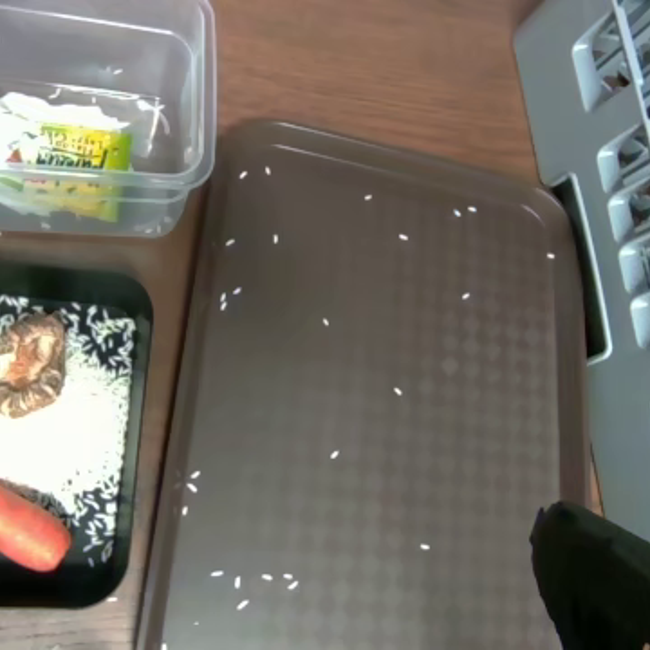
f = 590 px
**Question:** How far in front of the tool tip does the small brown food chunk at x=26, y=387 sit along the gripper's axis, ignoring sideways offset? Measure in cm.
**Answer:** 21.4 centimeters.

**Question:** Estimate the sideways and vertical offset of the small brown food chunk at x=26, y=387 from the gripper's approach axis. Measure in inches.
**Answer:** Left: 5.3 inches, down: 4.2 inches.

